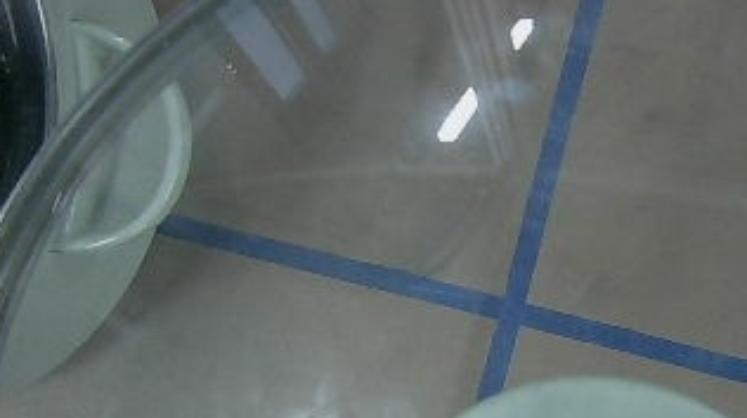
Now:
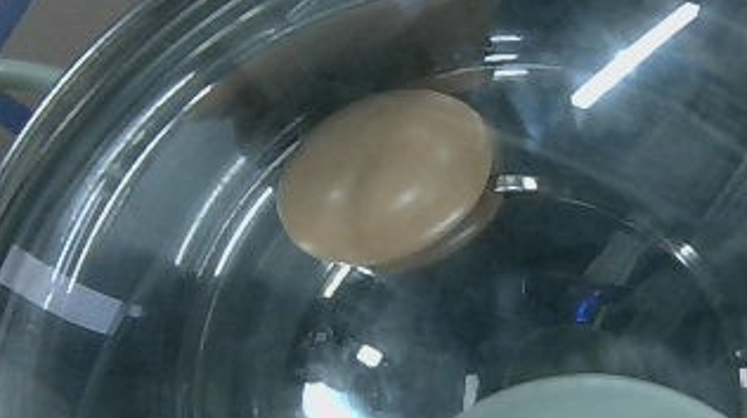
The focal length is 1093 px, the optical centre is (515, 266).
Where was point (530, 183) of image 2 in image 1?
out of view
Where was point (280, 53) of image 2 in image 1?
out of view
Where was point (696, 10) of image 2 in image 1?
out of view
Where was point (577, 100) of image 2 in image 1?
out of view
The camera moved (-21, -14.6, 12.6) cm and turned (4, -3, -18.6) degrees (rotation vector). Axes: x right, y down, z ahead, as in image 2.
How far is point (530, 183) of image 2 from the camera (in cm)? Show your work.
Same point in image 1: out of view, so can't triangulate
Estimated depth ~ 24.2 cm
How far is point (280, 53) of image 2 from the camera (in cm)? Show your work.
Same point in image 1: out of view, so can't triangulate
Estimated depth ~ 21.4 cm
